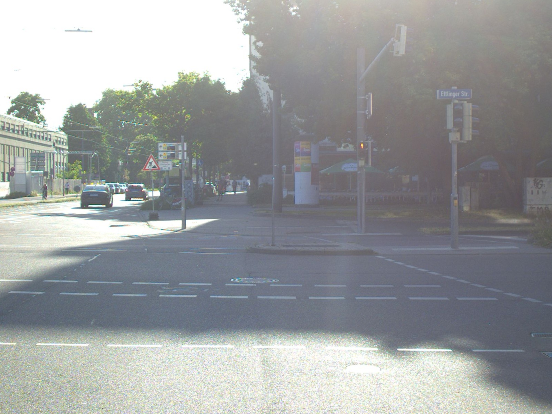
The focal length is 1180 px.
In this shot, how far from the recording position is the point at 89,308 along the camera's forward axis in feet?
48.6

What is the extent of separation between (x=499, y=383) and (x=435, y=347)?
7.04 feet

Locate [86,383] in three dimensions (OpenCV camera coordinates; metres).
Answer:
(-1.51, 1.40, 9.40)

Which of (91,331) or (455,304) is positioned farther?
(455,304)

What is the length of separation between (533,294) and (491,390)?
25.8 ft

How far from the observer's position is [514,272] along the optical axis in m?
20.4

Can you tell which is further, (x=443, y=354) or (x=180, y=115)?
(x=180, y=115)

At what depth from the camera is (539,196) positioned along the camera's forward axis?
46905 millimetres

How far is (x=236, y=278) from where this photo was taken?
19402 mm

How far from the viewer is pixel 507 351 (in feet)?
38.0

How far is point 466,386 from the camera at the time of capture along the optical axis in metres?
9.53

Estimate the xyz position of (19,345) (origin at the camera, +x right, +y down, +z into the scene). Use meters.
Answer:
(-2.47, 1.32, 11.36)

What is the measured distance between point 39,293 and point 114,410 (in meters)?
8.41

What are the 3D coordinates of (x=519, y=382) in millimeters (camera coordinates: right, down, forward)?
(2008, 1441, 9775)

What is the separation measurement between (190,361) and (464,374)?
2.42 metres

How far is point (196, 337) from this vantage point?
12169mm

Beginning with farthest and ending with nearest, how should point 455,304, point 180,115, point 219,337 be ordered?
point 180,115 → point 455,304 → point 219,337

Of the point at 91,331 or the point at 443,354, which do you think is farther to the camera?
the point at 91,331

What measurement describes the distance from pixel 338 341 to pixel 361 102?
112 feet

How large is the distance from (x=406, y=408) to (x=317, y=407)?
0.66 m

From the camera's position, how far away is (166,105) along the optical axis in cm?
7575

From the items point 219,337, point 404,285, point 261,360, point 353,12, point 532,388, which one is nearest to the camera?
point 532,388

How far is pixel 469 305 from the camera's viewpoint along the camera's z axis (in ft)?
51.7
